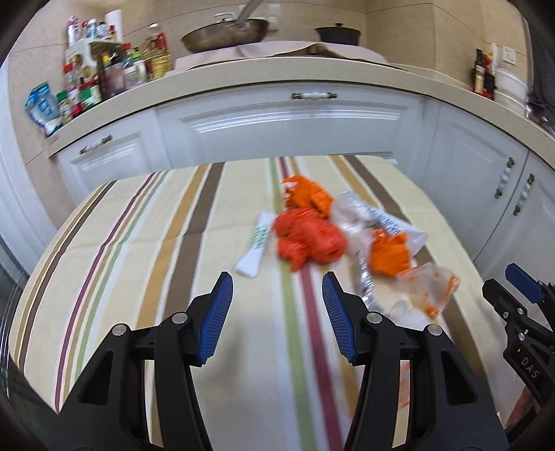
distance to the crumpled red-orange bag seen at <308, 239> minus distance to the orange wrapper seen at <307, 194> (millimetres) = -56
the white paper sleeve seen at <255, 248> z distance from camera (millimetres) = 238
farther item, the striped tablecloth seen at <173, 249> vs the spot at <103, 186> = spot at <103, 186>
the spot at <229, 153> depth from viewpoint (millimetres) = 531
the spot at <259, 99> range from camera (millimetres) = 449
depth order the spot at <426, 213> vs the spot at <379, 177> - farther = spot at <379, 177>
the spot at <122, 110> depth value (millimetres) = 362
